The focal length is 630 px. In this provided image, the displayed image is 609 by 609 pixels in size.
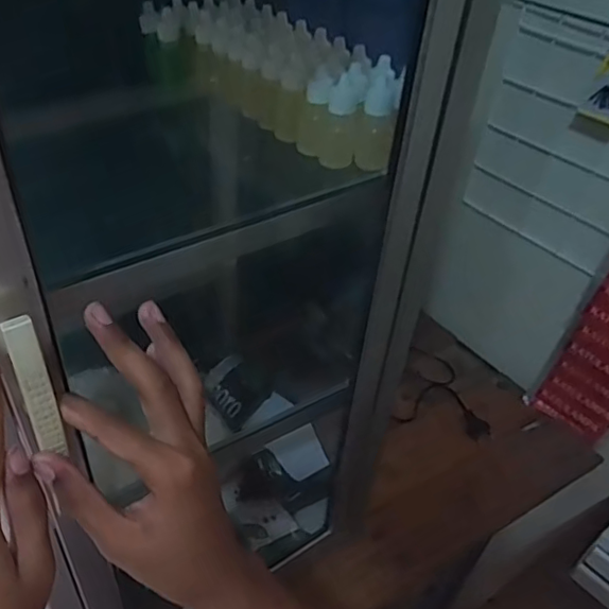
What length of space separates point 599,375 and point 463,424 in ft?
0.578

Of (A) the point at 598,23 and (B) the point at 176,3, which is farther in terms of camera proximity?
(A) the point at 598,23

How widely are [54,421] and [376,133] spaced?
0.929 ft

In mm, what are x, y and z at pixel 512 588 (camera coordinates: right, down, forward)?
(248, 350, 767)

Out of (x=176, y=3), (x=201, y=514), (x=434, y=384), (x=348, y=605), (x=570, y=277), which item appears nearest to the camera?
(x=201, y=514)

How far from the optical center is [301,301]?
921mm

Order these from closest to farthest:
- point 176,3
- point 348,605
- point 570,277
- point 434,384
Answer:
point 176,3
point 348,605
point 570,277
point 434,384

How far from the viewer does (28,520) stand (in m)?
0.279

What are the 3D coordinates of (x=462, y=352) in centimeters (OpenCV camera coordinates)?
(23.6, 8.3, 101.0)

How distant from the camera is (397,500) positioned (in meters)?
0.780

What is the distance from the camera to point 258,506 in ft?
2.241

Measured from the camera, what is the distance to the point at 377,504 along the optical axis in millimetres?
766

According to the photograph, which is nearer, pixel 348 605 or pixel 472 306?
pixel 348 605

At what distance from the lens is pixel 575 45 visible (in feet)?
2.506

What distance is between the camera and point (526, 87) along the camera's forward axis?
0.827 m

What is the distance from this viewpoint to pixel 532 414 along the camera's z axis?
0.922m

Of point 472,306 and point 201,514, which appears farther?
point 472,306

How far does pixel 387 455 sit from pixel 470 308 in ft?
0.945

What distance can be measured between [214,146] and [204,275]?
15.9cm

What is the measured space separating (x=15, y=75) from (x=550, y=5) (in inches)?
22.98

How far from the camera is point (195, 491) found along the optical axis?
308 mm

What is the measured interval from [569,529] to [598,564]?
19.3 cm

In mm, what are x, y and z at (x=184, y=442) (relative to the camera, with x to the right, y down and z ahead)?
(-65, 74, 318)
